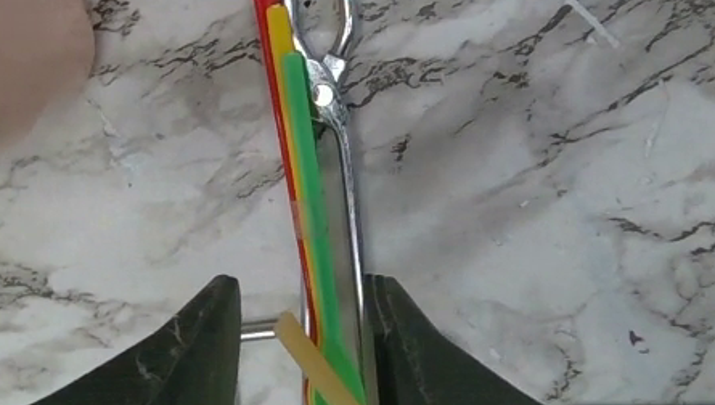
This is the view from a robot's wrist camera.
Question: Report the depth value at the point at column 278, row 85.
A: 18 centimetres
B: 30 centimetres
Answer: A: 18 centimetres

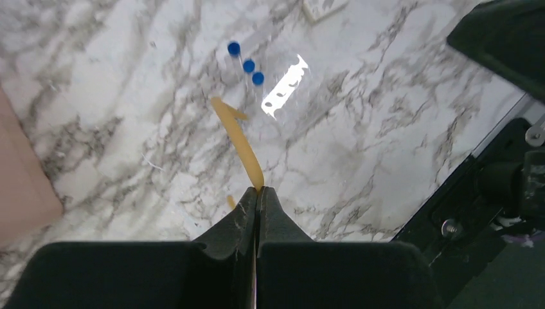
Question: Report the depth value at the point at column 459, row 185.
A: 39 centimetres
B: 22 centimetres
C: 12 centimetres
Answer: A: 39 centimetres

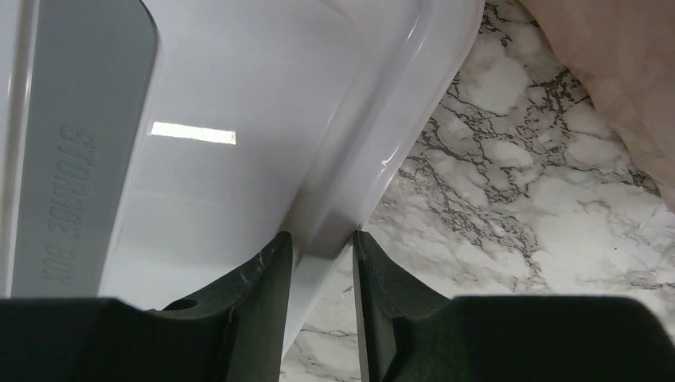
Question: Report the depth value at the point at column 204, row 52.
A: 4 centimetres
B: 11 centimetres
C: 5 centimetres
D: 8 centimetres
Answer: B: 11 centimetres

